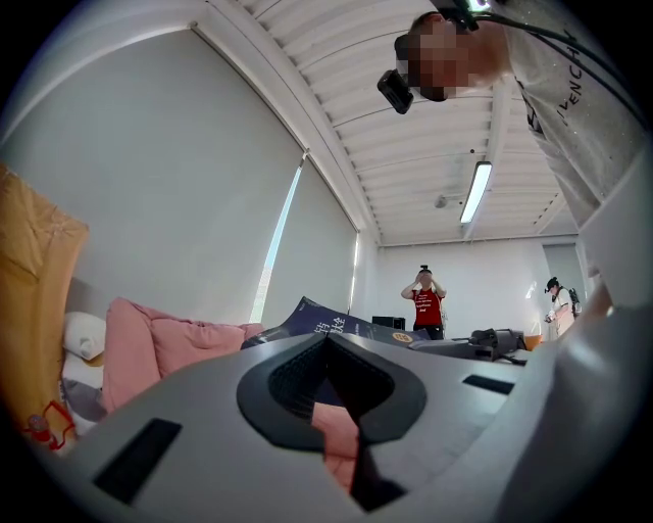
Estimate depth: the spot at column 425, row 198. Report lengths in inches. 86.1 inches.
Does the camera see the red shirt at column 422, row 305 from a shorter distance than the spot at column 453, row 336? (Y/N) Y.
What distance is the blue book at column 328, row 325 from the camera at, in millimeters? 250 millimeters.
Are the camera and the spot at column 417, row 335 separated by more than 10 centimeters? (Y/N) Y.
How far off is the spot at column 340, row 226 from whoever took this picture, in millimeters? 2180 millimeters.
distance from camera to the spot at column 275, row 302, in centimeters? 107.0 centimeters.
